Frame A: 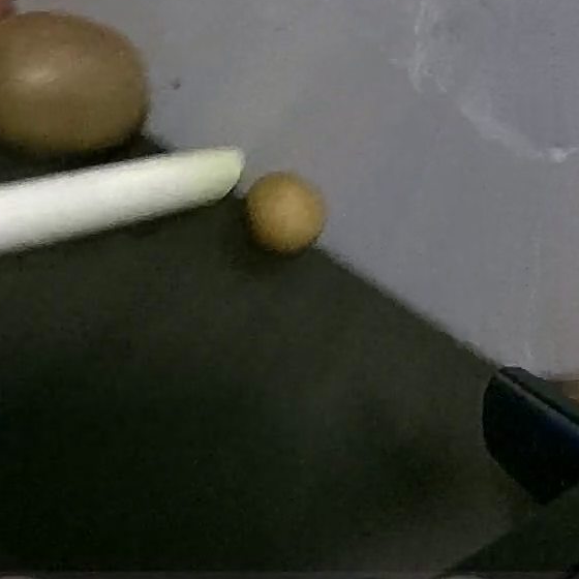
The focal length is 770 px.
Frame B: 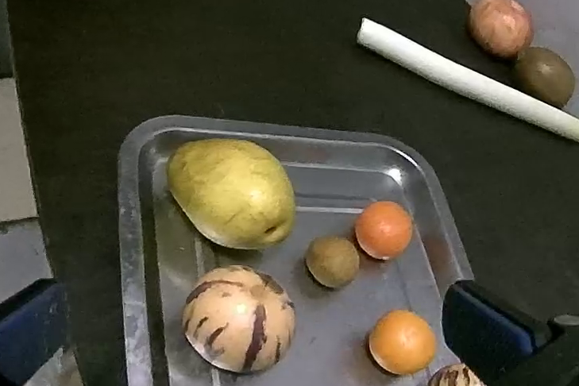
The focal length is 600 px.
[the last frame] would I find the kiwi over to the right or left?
right
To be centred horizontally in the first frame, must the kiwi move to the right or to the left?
right
